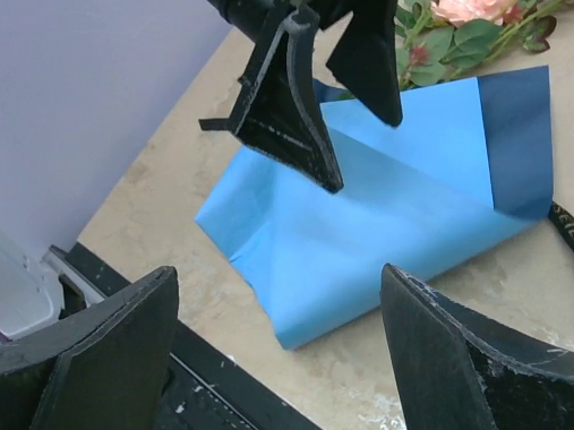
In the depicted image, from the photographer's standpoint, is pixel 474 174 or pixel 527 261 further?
pixel 474 174

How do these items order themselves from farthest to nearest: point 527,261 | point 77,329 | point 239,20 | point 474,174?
point 474,174, point 527,261, point 239,20, point 77,329

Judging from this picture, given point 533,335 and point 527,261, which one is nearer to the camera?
point 533,335

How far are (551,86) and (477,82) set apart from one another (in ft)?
0.252

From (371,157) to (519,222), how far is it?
152 millimetres

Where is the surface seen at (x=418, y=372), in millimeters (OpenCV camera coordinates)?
(32, 38, 108)

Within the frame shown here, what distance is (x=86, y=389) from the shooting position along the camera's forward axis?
7.9cm

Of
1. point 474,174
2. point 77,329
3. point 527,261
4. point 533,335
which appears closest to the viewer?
point 77,329

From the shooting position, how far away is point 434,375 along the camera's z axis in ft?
0.317

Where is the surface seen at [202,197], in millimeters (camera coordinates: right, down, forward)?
(-125, -26, 655)

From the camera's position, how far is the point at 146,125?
808mm

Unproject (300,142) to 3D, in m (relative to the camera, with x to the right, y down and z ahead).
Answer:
(0.009, -0.047, 0.287)

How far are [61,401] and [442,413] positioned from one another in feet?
0.238

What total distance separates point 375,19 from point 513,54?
302 millimetres

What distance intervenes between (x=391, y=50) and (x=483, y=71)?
0.895 ft

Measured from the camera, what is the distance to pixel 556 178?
43.4 centimetres

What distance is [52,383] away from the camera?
0.067 meters

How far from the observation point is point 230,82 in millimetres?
767

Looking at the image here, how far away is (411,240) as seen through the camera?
0.405 m

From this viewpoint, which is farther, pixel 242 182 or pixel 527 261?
pixel 242 182

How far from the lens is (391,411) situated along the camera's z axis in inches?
15.65

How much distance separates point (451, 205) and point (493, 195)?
0.232ft

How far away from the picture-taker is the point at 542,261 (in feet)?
1.318
